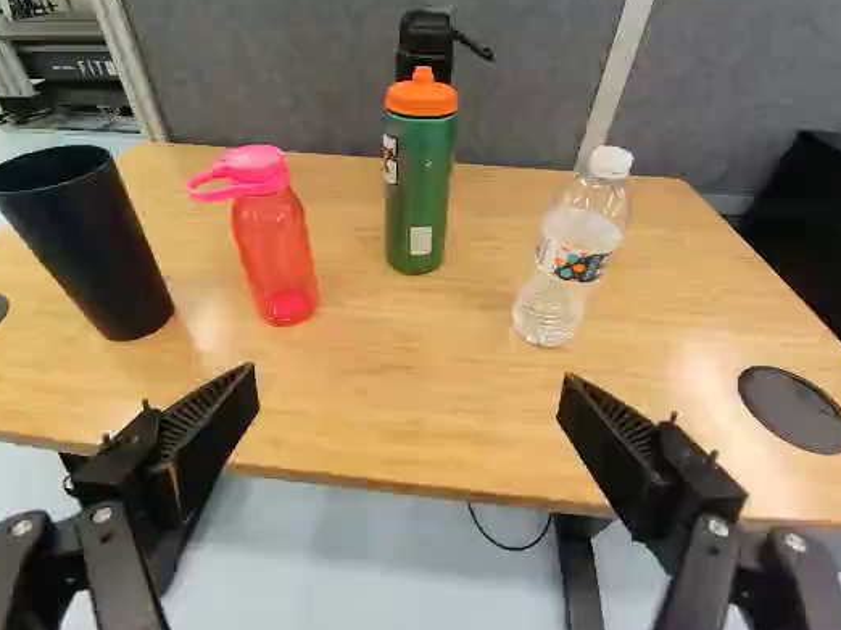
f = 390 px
To slide the white cap at (609,161) toward the orange lid at (419,97), which way do I push it, right or left, from the camera's view? Left.
Sorting the black cup and the orange lid at (419,97) by pixel row counted from the top, largest first, which ends up first in the list: the orange lid at (419,97) or the black cup? The black cup.
Which side edge of the frame is the black cup closest to: left or right? Left.
If objects were handed over in order from the top of the image to the bottom, which of the pink plastic bottle at (269,226) or the orange lid at (419,97) would be handed over last? The pink plastic bottle.
A crop window is centered on the black cup. To re-center it on the orange lid at (419,97), which way should it slide, left or right? Right.
Looking from the camera, on which side of the looped lid at (255,169) would you fail to find the white cap at (609,161), right or left? Left.
